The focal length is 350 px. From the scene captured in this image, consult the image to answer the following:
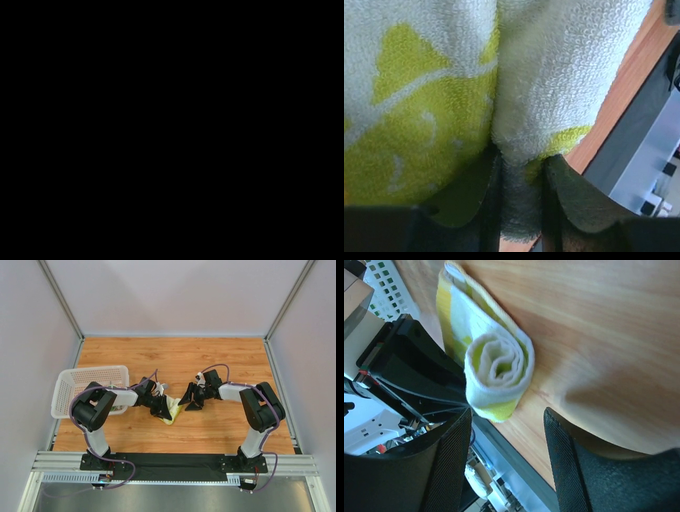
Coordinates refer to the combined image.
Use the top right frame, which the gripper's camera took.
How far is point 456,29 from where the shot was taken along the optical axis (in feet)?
0.317

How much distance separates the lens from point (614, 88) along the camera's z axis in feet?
0.874

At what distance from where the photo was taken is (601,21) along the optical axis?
94 mm

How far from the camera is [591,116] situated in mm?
118

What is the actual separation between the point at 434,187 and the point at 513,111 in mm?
36

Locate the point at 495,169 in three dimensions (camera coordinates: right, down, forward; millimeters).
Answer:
(-5, 14, 112)

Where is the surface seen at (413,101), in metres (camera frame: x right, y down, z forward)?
(-0.028, -0.007, 0.099)

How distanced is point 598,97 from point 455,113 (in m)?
0.046

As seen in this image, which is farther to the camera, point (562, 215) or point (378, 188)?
point (378, 188)

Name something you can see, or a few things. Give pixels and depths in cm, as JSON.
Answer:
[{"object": "cloth", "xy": [455, 26], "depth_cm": 9.6}]

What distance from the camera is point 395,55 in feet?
0.290

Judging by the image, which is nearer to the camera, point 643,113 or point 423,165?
point 423,165

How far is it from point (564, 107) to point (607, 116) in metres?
0.183

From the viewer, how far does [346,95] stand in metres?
0.084

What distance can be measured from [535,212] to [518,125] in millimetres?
36

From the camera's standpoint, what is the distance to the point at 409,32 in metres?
0.089

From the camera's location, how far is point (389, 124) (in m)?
0.096

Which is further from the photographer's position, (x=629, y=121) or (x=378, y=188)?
(x=629, y=121)
